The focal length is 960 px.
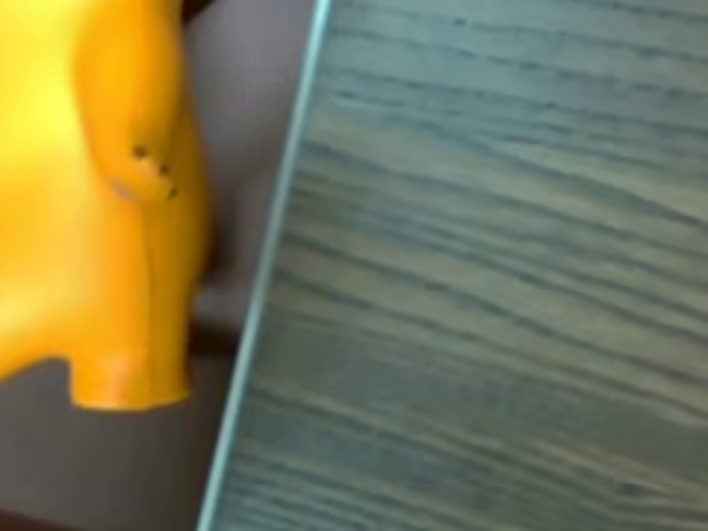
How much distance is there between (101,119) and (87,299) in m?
0.036

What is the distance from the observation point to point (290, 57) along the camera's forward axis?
22.8cm

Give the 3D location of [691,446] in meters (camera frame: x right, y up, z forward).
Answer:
(0.080, -0.044, 0.243)

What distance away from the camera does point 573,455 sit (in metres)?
0.242

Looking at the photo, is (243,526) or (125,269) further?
(243,526)

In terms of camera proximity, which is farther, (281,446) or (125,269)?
(281,446)

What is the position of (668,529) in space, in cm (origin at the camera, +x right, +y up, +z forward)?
(7.5, -6.4, 24.5)

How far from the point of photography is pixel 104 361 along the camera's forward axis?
0.586ft

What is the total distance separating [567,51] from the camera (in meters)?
0.233

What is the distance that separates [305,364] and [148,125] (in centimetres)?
9.7

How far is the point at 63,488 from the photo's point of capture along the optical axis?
0.771 ft

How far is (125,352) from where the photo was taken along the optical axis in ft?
0.588

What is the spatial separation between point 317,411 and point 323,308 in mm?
26

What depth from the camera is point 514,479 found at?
0.794 feet

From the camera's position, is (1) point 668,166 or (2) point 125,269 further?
(1) point 668,166

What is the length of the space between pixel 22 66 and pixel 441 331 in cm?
11.9

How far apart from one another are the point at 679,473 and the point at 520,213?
7.4cm

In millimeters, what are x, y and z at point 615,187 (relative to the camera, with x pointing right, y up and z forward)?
(61, 19, 236)

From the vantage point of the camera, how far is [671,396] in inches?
9.52

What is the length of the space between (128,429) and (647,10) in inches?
6.28

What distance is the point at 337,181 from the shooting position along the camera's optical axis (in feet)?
0.764
